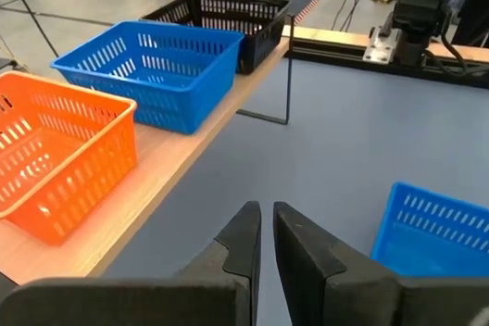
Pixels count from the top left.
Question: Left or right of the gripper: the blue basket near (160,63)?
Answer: left

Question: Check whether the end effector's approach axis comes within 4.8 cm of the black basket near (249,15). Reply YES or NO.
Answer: NO

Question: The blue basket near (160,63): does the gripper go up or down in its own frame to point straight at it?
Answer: up

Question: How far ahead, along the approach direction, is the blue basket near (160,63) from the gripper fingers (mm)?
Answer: 268 mm

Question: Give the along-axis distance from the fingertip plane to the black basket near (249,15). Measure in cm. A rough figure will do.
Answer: 34 cm

